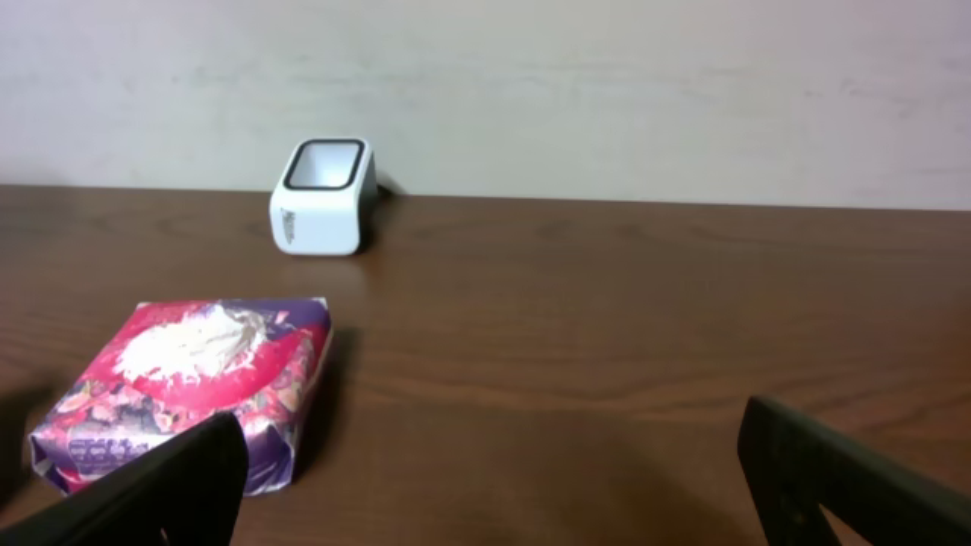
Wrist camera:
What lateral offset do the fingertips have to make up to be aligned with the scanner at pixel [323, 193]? Left by 15.3 cm.
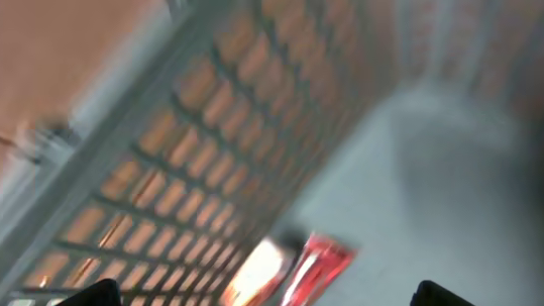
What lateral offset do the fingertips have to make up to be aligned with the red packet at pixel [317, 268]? Right by 5.3 cm.
